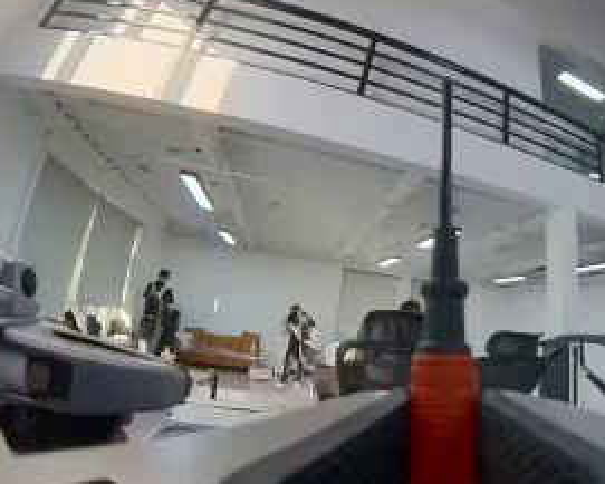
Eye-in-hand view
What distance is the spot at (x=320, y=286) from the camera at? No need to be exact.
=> 7.12 m
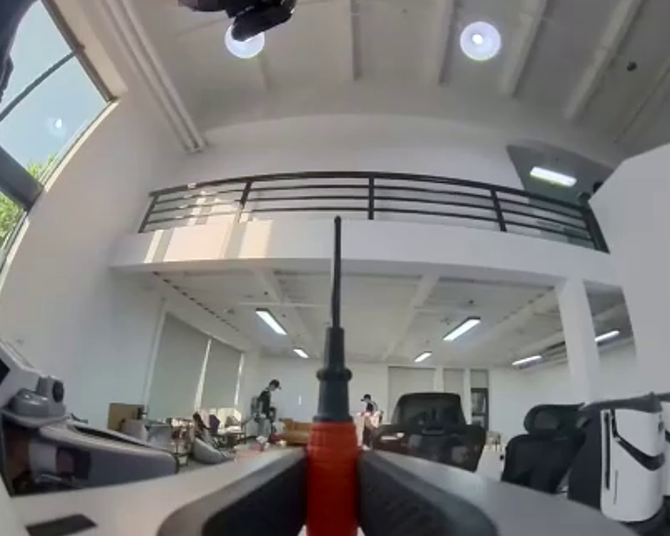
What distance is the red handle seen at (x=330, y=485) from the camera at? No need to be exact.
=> 0.10 m
